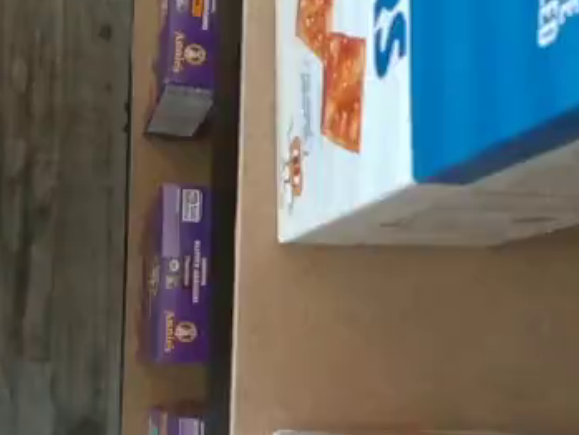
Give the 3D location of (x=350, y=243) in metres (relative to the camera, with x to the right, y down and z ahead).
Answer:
(0.019, 0.008, 0.318)

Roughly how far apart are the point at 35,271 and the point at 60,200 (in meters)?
0.07

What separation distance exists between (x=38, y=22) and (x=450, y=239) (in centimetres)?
82.3

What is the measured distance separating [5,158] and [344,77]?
0.83 meters

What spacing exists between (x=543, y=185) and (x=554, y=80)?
0.206 feet

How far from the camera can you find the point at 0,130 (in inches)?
40.43

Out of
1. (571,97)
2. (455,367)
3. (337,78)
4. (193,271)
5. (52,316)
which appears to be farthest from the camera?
(52,316)

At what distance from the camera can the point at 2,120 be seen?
1.03 m

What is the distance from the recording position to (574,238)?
1.144 ft

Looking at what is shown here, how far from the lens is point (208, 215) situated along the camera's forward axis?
0.78m

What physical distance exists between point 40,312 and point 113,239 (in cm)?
10.2

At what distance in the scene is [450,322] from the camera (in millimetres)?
335

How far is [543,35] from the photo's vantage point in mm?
146

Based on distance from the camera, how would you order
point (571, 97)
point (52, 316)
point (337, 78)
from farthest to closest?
point (52, 316) > point (337, 78) > point (571, 97)

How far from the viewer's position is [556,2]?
0.466 ft

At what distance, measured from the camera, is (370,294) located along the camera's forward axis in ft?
1.08

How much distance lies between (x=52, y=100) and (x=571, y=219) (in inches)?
33.38

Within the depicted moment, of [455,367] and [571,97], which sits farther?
[455,367]

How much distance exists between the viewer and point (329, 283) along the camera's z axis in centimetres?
32.8

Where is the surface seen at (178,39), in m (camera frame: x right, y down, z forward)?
(-0.085, -0.136, 0.795)

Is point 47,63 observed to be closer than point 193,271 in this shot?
No

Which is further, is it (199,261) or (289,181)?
(199,261)

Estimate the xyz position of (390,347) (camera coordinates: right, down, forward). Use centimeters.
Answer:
(3.4, 4.3, 32.9)
